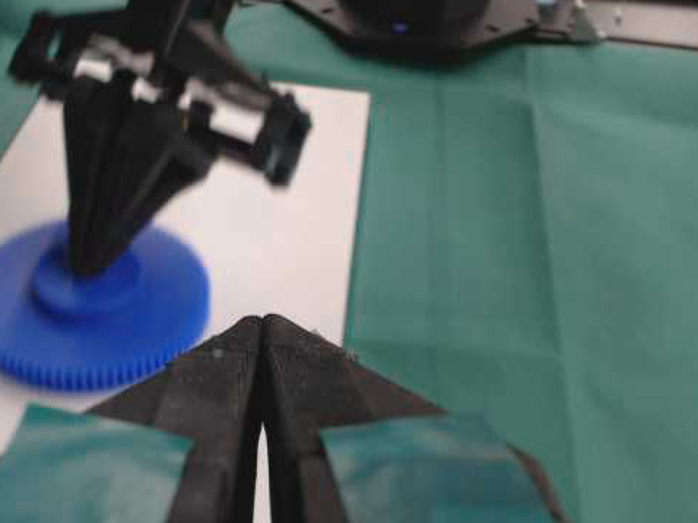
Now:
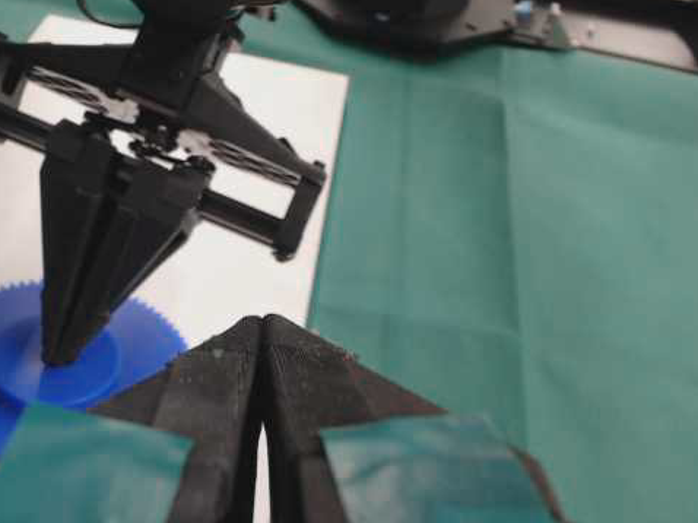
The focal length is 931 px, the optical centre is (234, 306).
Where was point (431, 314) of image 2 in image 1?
[469, 340]
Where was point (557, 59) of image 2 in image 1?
[584, 52]
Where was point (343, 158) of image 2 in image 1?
[370, 181]
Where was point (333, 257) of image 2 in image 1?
[366, 287]
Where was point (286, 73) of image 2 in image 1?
[307, 95]
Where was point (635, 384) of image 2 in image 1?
[686, 398]
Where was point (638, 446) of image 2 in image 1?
[693, 464]
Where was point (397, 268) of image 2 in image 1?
[432, 292]
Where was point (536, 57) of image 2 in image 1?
[562, 53]
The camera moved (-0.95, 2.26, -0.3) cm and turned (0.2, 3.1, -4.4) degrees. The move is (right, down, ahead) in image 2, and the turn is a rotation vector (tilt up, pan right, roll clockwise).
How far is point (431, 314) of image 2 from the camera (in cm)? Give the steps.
Same point in image 1: (469, 340)
Lens distortion: small
Without the rotation = (469, 340) rotated by (-0.2, -3.1, 4.4) degrees = (413, 359)
Shift in y = 359 - 314 = 45 px
Pixels from centre = 359 - 306 = 53 px
Depth = (focal length * move down - pixels from centre * move ahead) / shift = (931 * 2.26 - 53 * (-0.3)) / 45 = (2104.06 - (-15.9)) / 45 = 2119.96 / 45 = 47.1 cm
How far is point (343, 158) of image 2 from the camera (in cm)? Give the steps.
Same point in image 1: (370, 181)
Lens distortion: small
Without the rotation = (370, 181) rotated by (-0.2, -3.1, 4.4) degrees = (328, 194)
Shift in y = 194 - 158 = 36 px
Pixels from centre = 194 - 306 = -112 px
Depth = (focal length * move down - pixels from centre * move ahead) / shift = (931 * 2.26 - (-112) * (-0.3)) / 36 = (2104.06 - 33.6) / 36 = 2070.46 / 36 = 57.5 cm
